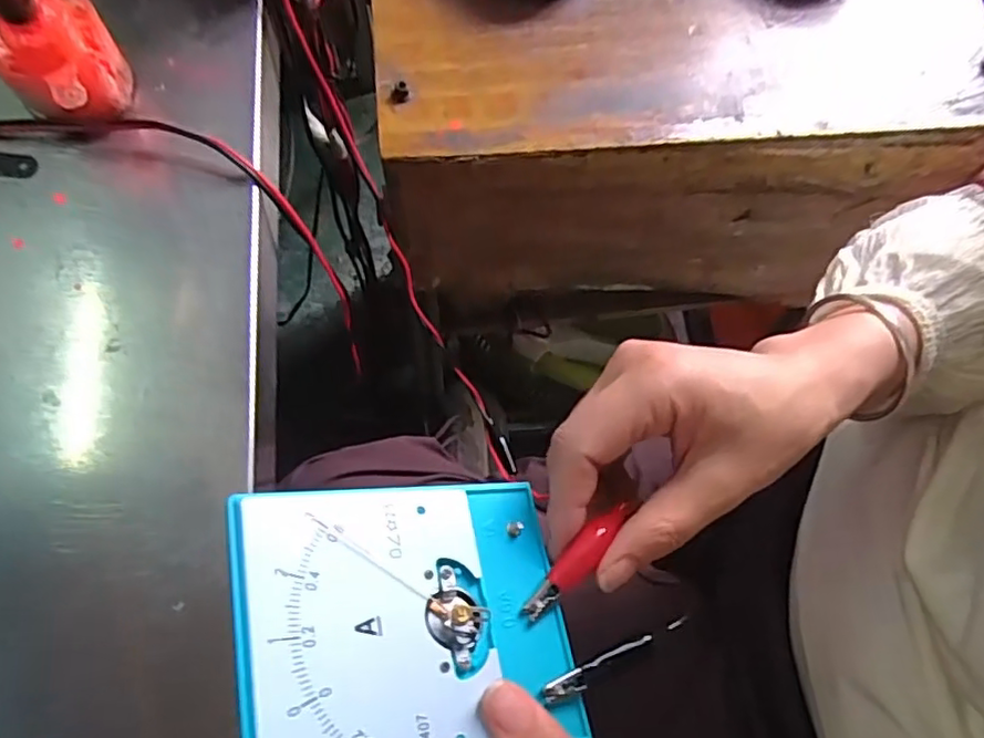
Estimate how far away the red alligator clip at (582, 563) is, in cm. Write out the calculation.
Edge pixels: (626, 504), (529, 623)
Actual span ~ 5.8 cm
Span in the image = sqrt((626 - 529)**2 + (623 - 504)**2) = 154 px
Focal length ~ 670 px
Depth = focal length * actual span / span in the image = 670 * 5.8 / 154 = 25.2 cm
